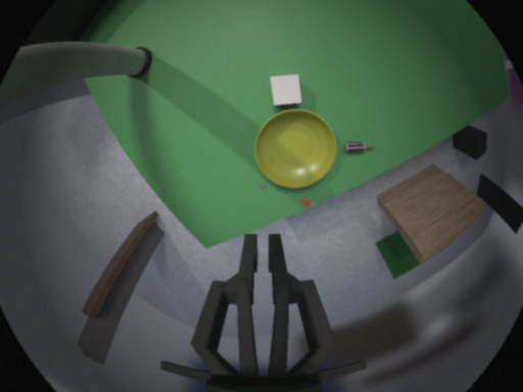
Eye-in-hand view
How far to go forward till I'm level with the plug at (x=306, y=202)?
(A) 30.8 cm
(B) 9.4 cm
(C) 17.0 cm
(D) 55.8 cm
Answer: A
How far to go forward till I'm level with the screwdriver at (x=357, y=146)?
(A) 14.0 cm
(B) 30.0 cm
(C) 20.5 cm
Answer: B
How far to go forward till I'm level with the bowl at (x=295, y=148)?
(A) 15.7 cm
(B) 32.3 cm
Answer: B
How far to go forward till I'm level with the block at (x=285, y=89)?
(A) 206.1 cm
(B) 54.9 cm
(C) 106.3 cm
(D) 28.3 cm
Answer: D
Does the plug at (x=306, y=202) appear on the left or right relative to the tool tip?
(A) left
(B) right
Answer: B
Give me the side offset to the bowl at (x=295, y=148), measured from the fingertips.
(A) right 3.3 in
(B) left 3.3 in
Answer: A
